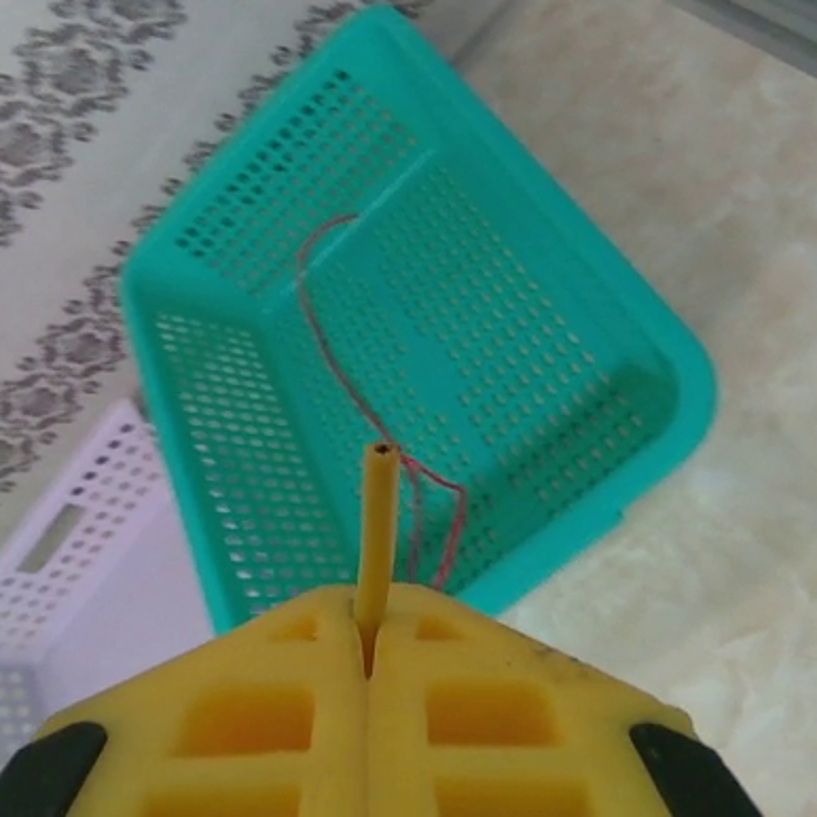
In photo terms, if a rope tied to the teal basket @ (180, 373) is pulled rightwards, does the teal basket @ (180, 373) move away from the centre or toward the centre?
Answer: Toward the centre.
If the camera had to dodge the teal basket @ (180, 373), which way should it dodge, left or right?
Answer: Right.
